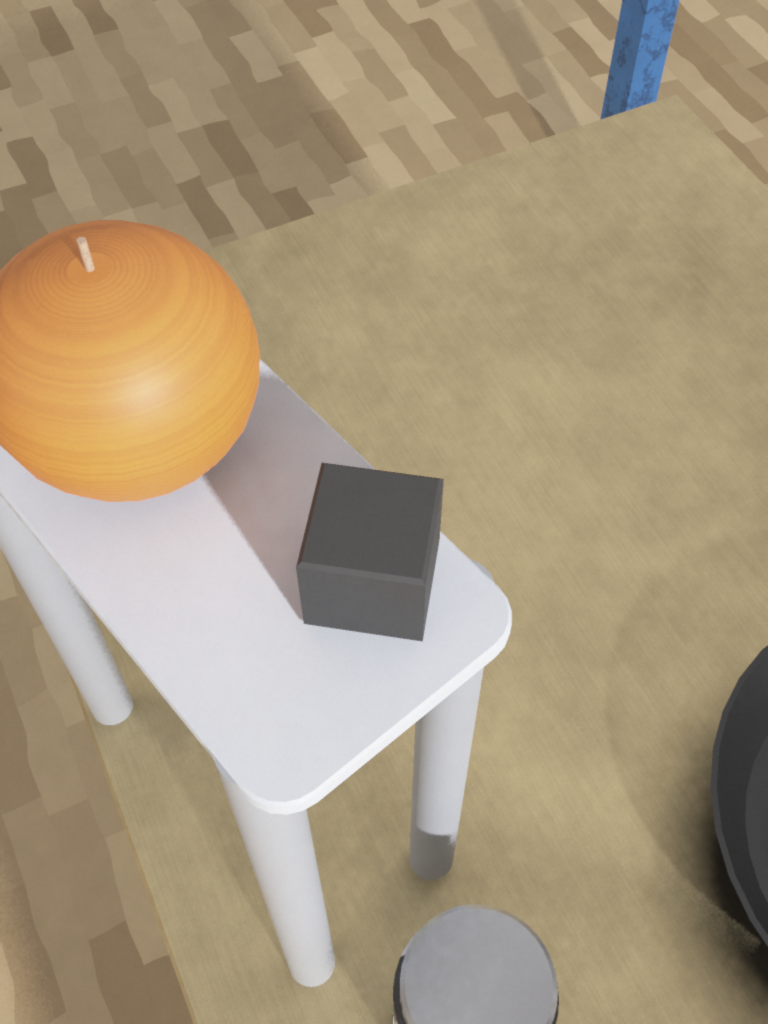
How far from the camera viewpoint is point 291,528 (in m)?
0.351

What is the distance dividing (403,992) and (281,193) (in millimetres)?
1731

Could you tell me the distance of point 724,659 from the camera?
2.068 feet

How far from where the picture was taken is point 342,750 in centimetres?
31.1

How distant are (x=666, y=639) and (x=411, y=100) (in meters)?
1.720

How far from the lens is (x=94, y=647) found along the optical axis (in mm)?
544

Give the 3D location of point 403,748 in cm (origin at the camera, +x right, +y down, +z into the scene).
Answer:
(1.0, 12.6, 60.3)

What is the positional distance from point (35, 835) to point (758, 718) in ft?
3.401

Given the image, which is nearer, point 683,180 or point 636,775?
point 636,775

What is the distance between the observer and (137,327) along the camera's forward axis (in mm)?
300

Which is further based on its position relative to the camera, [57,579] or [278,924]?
[57,579]

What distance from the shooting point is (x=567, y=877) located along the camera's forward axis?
0.565 meters

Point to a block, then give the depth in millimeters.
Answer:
[370, 551], 305 millimeters

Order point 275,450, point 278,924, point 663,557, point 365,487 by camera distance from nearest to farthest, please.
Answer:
point 365,487, point 275,450, point 278,924, point 663,557

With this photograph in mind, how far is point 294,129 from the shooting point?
2088 millimetres

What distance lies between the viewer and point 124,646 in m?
0.333

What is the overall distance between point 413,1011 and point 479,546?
11.53 inches

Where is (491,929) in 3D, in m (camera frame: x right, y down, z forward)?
(0.043, 0.168, 0.456)
